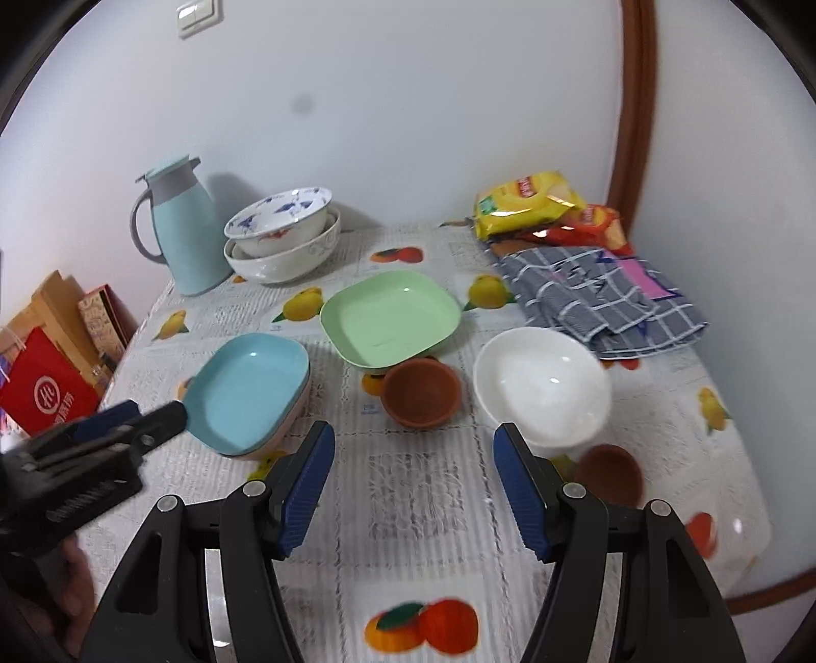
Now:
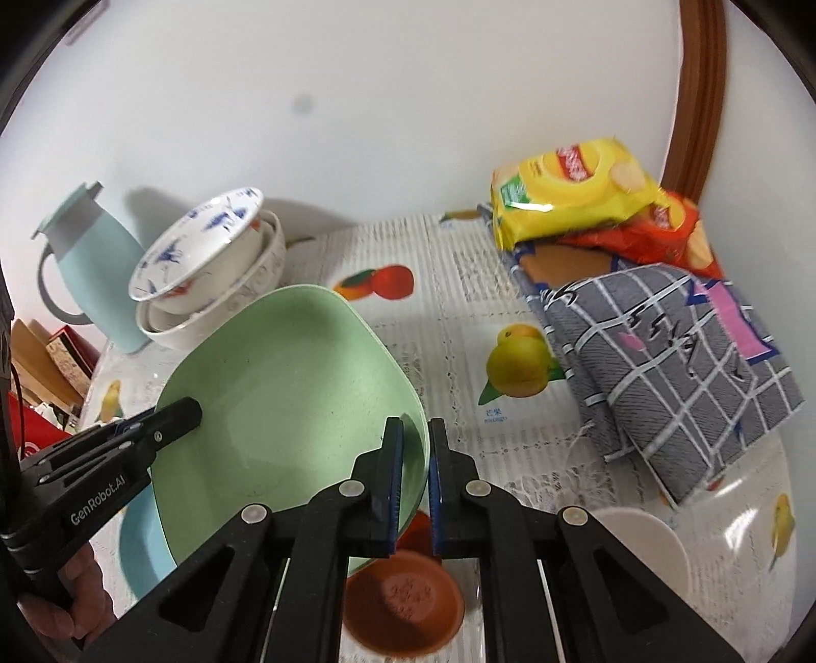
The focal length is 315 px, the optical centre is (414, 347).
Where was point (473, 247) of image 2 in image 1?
[461, 240]
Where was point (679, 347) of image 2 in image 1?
[590, 284]
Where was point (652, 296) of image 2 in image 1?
[570, 257]
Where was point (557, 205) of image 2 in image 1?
[514, 211]
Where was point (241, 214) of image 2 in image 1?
[306, 205]
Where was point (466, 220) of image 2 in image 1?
[457, 226]
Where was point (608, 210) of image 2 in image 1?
[545, 212]
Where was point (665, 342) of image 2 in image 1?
[579, 280]
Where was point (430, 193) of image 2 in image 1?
[434, 208]
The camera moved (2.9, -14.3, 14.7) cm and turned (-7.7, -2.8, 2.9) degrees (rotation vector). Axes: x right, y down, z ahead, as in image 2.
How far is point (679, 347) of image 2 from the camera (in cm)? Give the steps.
In image 1: (590, 284)
Lens distortion: too large to triangulate
Estimated depth ~ 18.9 cm
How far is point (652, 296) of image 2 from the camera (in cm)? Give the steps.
In image 1: (570, 257)
Lens distortion: too large to triangulate
Estimated depth ~ 20.4 cm
